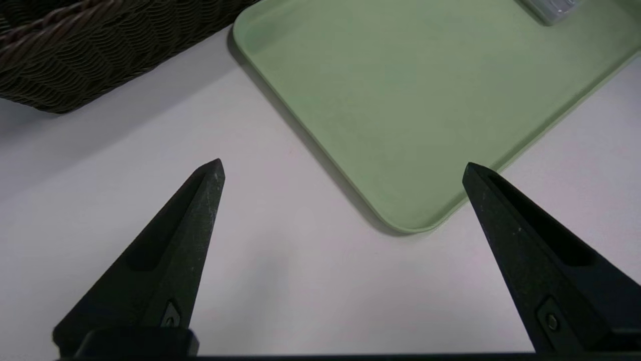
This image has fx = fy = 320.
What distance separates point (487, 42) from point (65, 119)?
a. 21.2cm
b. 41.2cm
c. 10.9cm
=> b. 41.2cm
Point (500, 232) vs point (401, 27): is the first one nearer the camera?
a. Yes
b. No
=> a. Yes
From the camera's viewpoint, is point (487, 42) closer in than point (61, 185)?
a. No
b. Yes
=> a. No
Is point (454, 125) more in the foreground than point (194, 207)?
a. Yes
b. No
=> b. No
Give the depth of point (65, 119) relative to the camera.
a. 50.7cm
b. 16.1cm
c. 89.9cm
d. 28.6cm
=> d. 28.6cm
